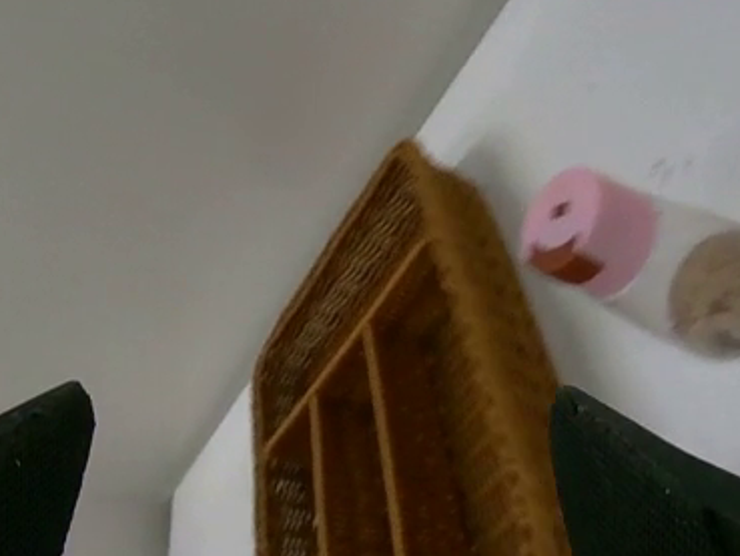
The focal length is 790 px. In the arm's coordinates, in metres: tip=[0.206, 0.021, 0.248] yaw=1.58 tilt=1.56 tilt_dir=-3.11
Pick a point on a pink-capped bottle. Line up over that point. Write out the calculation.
Pink-capped bottle: pixel (706, 282)
Spot straight below the gripper: right of the image
Error right in the image ≈ -0.036 m
Error up in the image ≈ 0.132 m
Image right, in the arm's axes = (cos(yaw), sin(yaw)) = (cos(1.58), sin(1.58)) = (-0.009, 1.000)
Image up, in the arm's axes = (-sin(yaw), cos(yaw)) = (-1.000, -0.009)
Move = error right · image right + error up · image up = -0.036 · (-0.009, 1.000) + 0.132 · (-1.000, -0.009) = (-0.132, -0.037) m
Goal = tip + move = (0.206, 0.021) + (-0.132, -0.037) = (0.074, -0.016) m
Distance to move = √((-0.132)² + (-0.037)²) = 0.137 m
Lined up already (within 0.02 m)? 0.137 ≥ 0.02, so no
